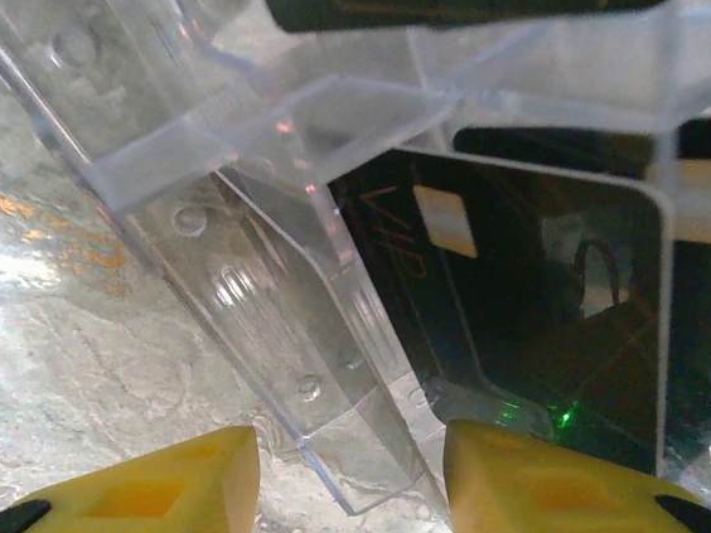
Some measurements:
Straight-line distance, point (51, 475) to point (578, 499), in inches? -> ~4.7 in
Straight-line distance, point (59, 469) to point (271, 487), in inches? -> ~2.4 in
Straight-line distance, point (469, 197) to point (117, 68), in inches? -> ~2.6 in
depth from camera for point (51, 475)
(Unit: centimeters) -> ~12.1 cm
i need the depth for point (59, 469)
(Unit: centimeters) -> ~12.1 cm
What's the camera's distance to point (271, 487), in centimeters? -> ~15.5 cm
